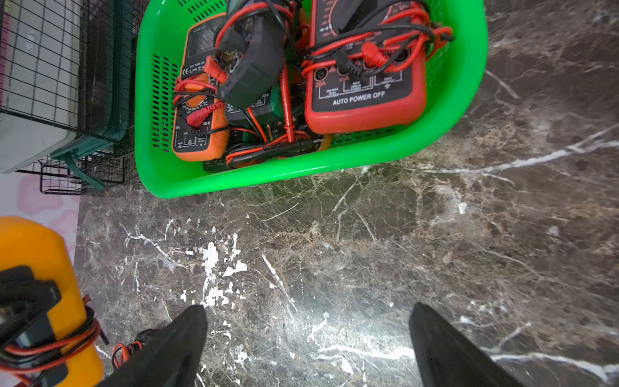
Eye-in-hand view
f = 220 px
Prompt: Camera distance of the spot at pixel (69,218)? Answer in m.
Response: The camera is 0.563 m from the spot at pixel (69,218).

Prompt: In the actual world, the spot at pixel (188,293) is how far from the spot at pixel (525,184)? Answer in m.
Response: Around 0.465 m.

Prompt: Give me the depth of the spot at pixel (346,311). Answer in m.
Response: The depth is 0.256 m.

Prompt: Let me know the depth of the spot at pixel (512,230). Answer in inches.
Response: I'd say 7.8 in.

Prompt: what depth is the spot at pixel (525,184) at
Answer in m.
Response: 0.197 m from the camera.

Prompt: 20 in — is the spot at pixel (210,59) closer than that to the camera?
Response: Yes

